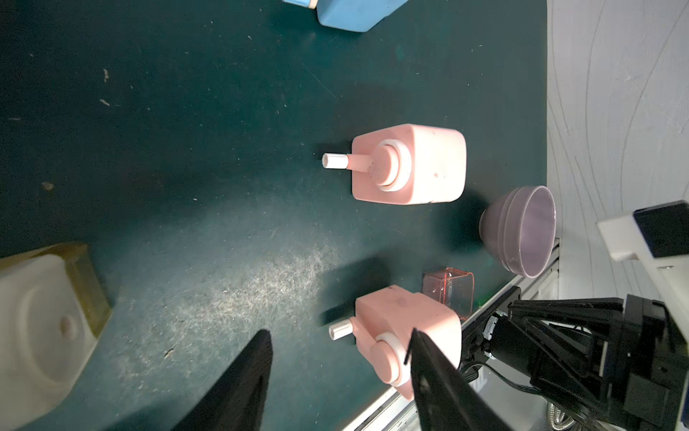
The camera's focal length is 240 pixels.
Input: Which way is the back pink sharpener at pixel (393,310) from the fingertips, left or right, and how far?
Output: right 4.6cm
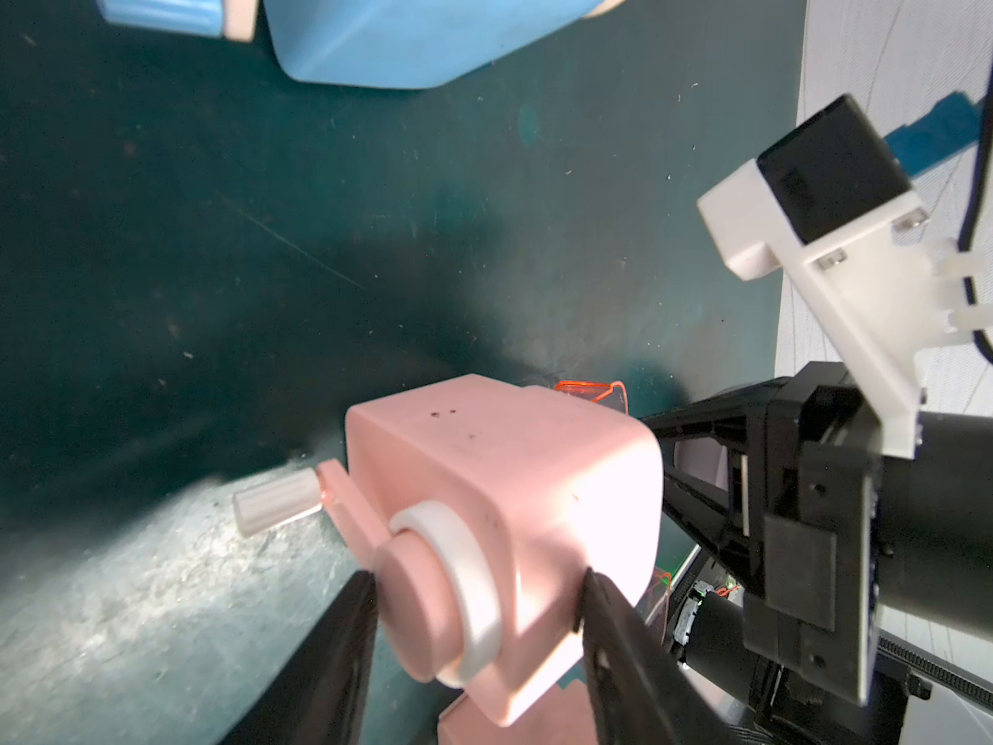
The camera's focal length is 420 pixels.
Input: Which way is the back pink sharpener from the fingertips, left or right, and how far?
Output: right 0.3cm
